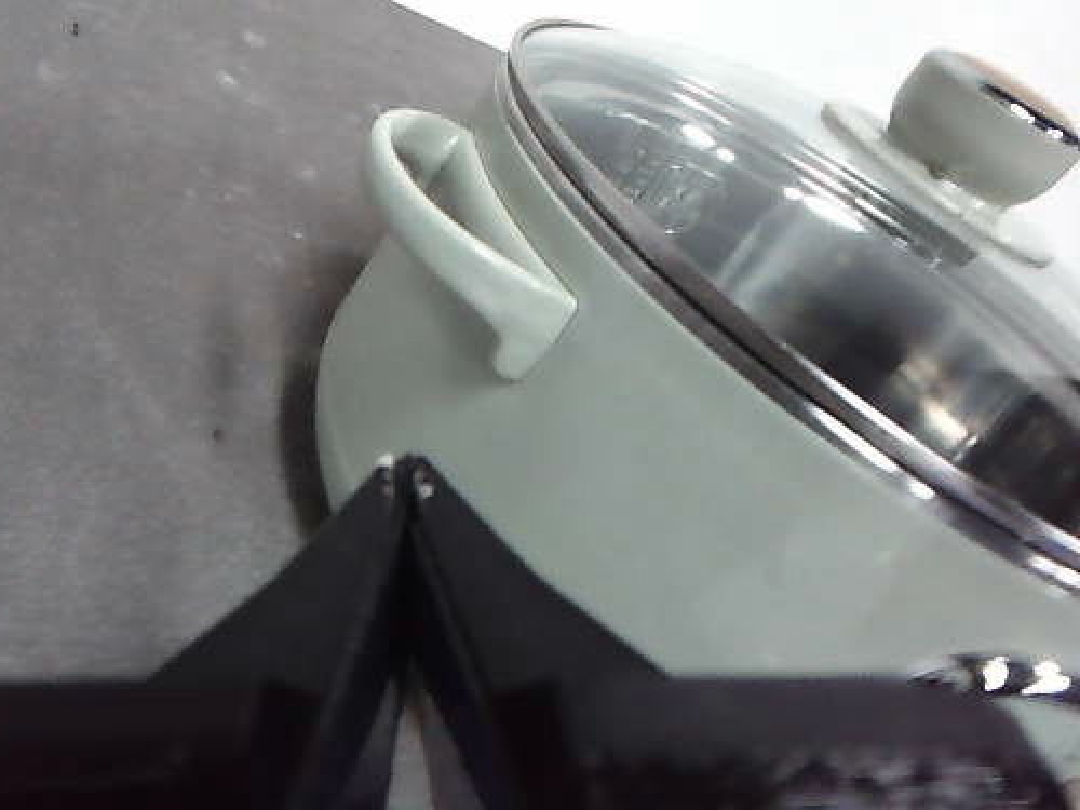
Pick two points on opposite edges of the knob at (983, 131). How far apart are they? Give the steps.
True size ≈ 3.1 cm
Edges: (950, 181), (1016, 83)
Size in pixels = √((1016 − 950)² + (181 − 83)²) = 118 px
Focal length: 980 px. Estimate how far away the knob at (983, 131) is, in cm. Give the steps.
Distance = focal length × true size ÷ size in pixels = 980 × 3.1 ÷ 118 = 25.7 cm
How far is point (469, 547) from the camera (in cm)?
10.2
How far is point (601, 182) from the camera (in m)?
0.217
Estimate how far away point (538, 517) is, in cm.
22.0
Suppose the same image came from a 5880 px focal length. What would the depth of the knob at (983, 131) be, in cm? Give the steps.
Distance = focal length × true size ÷ size in pixels = 5880 × 3.1 ÷ 118 = 154.5 cm
